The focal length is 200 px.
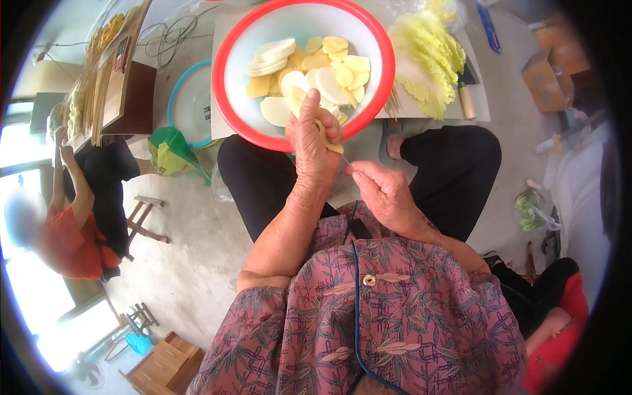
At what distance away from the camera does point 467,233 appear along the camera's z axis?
0.320 meters

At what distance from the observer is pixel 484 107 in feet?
1.157

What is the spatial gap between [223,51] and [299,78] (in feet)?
0.632

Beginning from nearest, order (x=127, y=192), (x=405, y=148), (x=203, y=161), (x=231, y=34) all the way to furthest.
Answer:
(x=231, y=34) < (x=405, y=148) < (x=203, y=161) < (x=127, y=192)

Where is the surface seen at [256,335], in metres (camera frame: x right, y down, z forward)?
(-0.050, 0.144, 0.158)

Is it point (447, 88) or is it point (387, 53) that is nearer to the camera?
point (387, 53)

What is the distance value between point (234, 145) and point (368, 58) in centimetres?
34.3

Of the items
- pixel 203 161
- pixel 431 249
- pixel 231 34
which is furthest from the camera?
pixel 203 161

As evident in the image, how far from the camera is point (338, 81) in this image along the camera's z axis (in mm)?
394

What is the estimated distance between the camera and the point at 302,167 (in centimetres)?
25.7

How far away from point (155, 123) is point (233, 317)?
3.782ft

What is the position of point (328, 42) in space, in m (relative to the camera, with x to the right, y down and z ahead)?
(0.049, -0.350, 0.387)

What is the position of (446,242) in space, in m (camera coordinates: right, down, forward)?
(0.210, 0.080, 0.246)

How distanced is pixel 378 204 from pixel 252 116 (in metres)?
0.363

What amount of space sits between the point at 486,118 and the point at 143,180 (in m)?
1.590

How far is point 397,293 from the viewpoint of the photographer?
16.9cm

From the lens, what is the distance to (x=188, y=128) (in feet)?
2.423

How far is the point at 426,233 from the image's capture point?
0.237 metres

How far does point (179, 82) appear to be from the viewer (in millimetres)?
658

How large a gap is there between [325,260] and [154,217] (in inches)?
45.72

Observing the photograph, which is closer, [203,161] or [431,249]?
[431,249]

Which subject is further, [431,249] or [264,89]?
[264,89]

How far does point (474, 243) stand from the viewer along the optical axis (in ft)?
2.141
